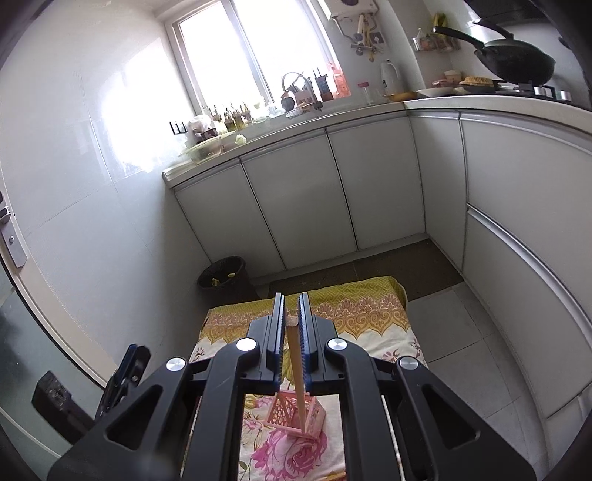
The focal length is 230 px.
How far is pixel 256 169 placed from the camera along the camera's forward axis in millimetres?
990

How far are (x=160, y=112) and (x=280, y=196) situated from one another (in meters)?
0.91

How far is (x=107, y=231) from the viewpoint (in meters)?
0.60

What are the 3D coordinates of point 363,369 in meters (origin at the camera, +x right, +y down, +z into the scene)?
(0.022, 0.039, 0.061)

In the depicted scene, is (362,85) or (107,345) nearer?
(107,345)

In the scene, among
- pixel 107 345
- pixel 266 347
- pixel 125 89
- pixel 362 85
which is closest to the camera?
pixel 266 347

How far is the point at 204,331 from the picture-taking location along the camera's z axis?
0.67 metres

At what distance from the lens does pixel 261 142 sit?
920mm

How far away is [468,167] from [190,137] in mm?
1567

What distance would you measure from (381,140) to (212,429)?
108.2cm

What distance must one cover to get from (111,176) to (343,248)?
3.758ft

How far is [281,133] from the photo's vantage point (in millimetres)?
904

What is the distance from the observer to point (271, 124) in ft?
4.51

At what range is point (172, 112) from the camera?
1137mm

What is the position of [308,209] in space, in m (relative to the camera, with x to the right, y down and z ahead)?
(0.076, -0.169, 1.078)

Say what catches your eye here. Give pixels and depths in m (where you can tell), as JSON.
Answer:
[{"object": "bin", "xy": [224, 276]}, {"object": "bright window", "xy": [237, 44]}, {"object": "floral cloth", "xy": [370, 318], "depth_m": 0.531}, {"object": "wok", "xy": [518, 63]}]

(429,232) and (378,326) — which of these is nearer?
(378,326)

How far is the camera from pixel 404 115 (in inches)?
32.27
